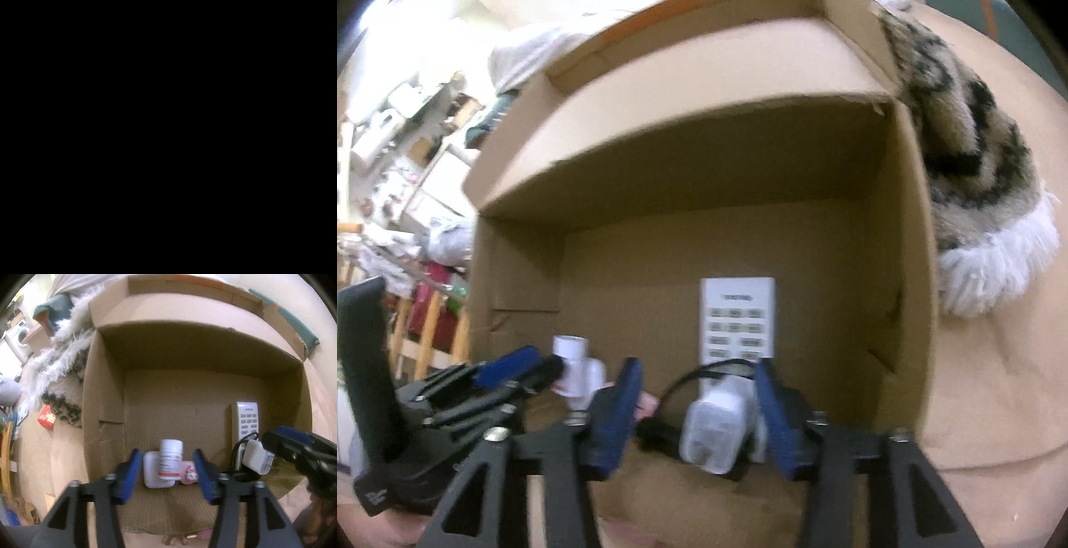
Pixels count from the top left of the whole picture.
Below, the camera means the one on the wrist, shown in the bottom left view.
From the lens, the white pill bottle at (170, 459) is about 14.2 cm away.
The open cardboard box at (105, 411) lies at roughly 11.7 cm from the camera.
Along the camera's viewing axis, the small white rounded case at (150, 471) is 15.8 cm out.
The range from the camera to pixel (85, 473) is 16.6 cm.
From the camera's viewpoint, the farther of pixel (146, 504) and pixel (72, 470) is pixel (72, 470).
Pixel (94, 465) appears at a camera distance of 8.5 cm.
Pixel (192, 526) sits 8.4 cm from the camera.
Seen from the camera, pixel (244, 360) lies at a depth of 14.3 cm.
